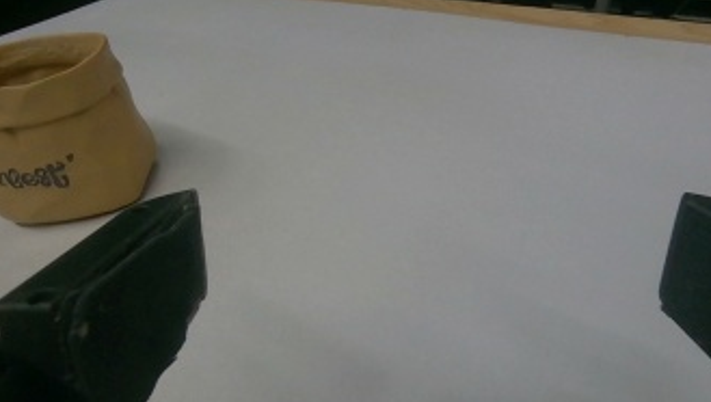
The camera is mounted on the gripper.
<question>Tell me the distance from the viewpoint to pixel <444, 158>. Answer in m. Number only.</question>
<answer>0.254</answer>
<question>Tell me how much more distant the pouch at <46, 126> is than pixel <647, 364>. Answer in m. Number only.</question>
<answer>0.067</answer>
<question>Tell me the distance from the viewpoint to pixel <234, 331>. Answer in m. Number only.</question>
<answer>0.188</answer>
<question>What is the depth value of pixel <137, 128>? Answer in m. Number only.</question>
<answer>0.258</answer>
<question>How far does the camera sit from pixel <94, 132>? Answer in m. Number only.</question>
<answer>0.231</answer>
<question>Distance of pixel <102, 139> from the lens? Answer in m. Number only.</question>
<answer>0.236</answer>
